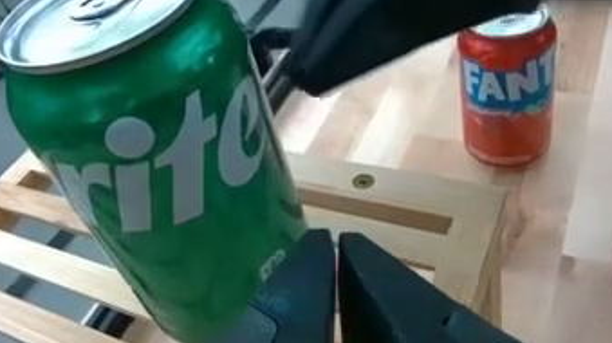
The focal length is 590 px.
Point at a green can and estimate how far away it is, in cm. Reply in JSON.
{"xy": [138, 103], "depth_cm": 12.7}
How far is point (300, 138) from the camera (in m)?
0.540
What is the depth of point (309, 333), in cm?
6.6
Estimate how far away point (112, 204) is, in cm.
14.3
